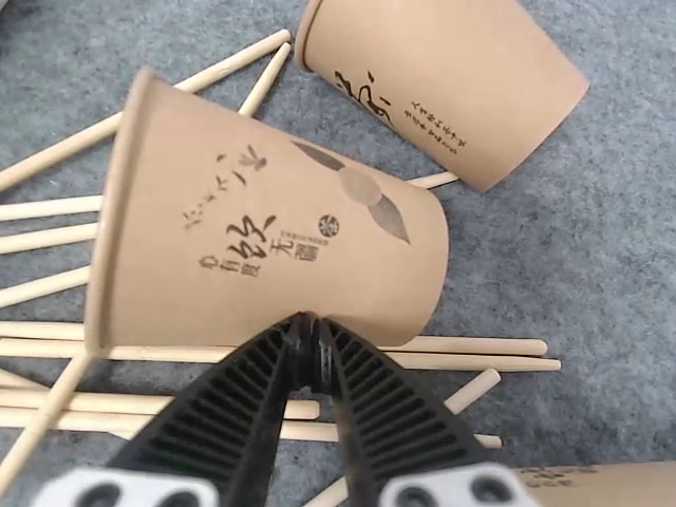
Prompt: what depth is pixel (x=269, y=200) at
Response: About 0.109 m.

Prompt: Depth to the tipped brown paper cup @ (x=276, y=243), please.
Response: About 0.110 m.

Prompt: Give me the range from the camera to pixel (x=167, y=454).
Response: About 0.080 m.

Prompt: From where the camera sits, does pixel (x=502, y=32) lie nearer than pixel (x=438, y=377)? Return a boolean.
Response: True

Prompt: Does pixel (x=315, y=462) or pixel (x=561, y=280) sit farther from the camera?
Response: Pixel (x=561, y=280).

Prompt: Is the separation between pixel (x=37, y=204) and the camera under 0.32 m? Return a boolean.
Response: True

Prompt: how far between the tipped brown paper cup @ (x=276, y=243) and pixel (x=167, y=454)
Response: About 0.048 m.

